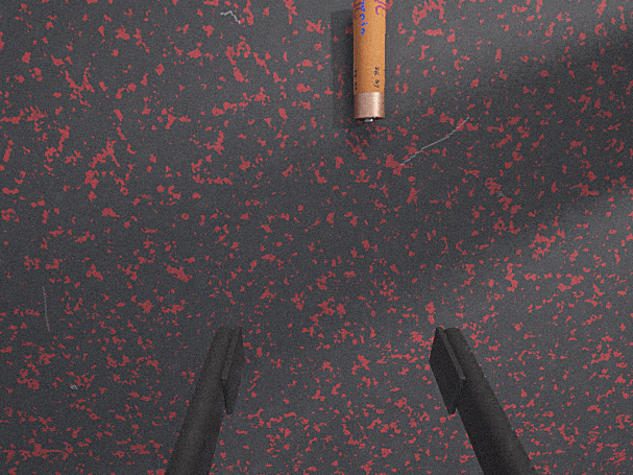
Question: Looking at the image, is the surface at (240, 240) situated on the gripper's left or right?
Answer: left

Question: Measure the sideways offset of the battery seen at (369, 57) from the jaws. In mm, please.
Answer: right 16 millimeters

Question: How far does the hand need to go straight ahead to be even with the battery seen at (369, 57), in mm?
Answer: 78 millimeters

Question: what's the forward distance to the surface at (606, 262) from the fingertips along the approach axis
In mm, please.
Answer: 72 millimeters

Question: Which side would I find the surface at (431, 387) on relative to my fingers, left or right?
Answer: right

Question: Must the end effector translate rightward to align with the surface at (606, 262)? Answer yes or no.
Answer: yes

